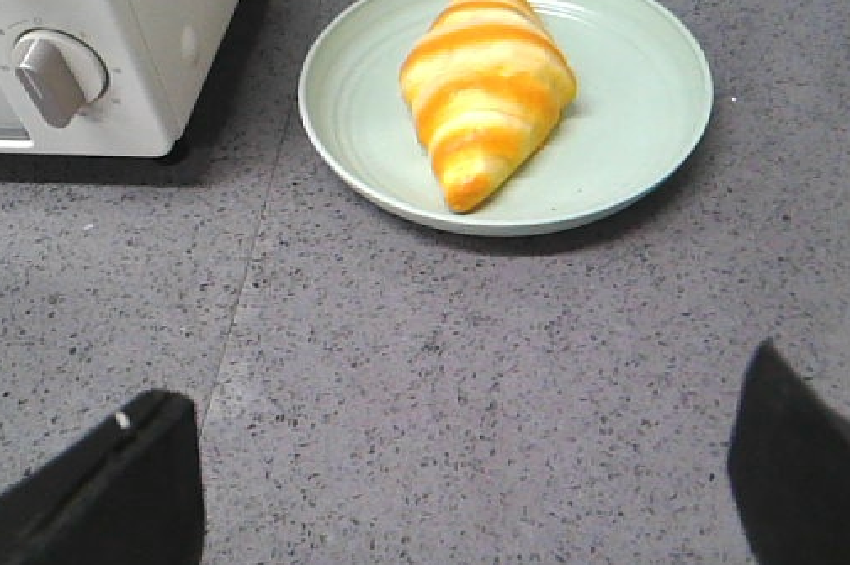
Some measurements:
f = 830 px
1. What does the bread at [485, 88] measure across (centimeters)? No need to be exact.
It's about 8 cm across.
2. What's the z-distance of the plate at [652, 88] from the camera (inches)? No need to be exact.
About 16 in from the camera.
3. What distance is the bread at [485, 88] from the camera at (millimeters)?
Roughly 369 mm from the viewpoint.
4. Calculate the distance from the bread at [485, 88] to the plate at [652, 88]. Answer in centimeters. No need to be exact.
Close to 10 cm.
